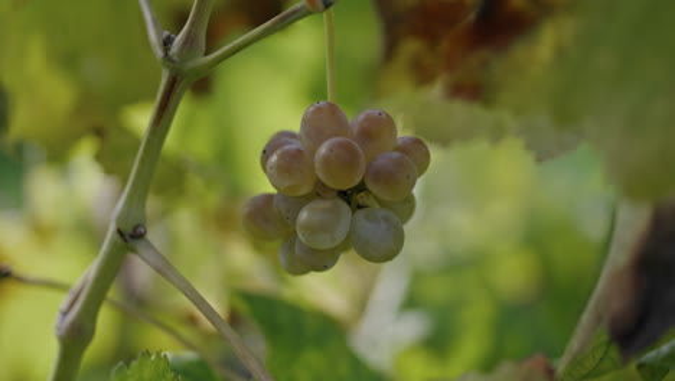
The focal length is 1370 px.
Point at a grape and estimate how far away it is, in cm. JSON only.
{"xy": [377, 234], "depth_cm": 36.6}
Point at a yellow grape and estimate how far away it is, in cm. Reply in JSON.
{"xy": [339, 163], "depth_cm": 36.1}
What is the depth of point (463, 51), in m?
0.474
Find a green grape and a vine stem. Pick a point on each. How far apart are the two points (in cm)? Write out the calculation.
Green grape: pixel (323, 222), depth ≈ 36.6 cm
Vine stem: pixel (331, 55), depth ≈ 39.3 cm
Offset in the image plane ≈ 4.7 cm
Depth offset = 39.3 - 36.6 = 2.7 cm
Straight-line distance = √(offset in the image plane² + depth offset²) = √(4.7² + 2.7²) = 5.4 cm
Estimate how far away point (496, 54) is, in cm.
44.5
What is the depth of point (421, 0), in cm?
50.4
